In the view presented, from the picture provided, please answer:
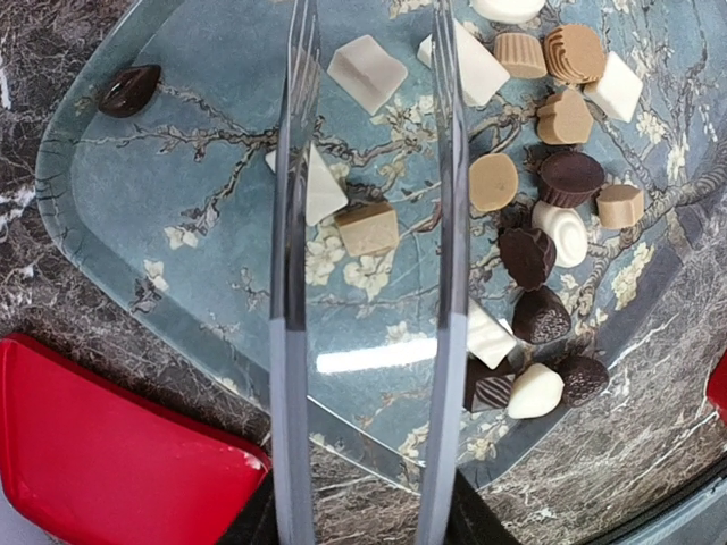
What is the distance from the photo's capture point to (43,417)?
0.588 feet

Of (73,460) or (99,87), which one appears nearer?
(99,87)

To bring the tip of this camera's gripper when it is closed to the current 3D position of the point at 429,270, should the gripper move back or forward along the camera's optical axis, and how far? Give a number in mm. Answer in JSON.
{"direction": "forward", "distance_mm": 86}

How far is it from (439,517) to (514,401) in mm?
144

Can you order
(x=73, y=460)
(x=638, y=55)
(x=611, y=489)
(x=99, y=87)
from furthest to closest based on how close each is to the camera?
1. (x=611, y=489)
2. (x=73, y=460)
3. (x=638, y=55)
4. (x=99, y=87)

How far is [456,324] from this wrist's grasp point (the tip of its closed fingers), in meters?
0.05

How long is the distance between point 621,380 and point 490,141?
0.646 feet

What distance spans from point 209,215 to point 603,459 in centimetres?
32.9

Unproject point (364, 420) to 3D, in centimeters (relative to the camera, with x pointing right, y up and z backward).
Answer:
(0.6, -7.8, -19.9)

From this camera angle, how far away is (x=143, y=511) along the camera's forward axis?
0.21 meters

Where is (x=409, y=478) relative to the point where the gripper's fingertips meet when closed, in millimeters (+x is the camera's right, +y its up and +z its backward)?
(30, -64, -111)

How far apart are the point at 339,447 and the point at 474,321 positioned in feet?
0.30

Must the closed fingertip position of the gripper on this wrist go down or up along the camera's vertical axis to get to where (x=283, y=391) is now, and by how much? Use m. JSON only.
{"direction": "up", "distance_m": 0.033}

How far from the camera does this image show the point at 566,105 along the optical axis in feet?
0.48

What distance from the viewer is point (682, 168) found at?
181 millimetres

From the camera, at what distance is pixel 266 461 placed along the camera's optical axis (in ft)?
0.64

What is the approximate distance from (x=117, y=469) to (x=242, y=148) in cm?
20.8

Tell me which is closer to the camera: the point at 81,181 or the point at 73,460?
the point at 81,181

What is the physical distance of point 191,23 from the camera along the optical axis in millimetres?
137

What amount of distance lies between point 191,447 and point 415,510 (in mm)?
152

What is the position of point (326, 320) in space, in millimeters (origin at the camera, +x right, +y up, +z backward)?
(-13, -22, -180)

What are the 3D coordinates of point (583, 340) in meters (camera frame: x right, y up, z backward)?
(0.137, -0.040, -0.204)

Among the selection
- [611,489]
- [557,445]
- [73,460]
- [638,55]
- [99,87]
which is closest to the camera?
[99,87]

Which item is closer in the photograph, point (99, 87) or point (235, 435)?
point (99, 87)

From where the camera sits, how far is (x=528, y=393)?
0.606 ft

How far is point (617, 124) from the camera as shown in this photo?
0.17 meters

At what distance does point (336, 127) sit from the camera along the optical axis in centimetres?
15.7
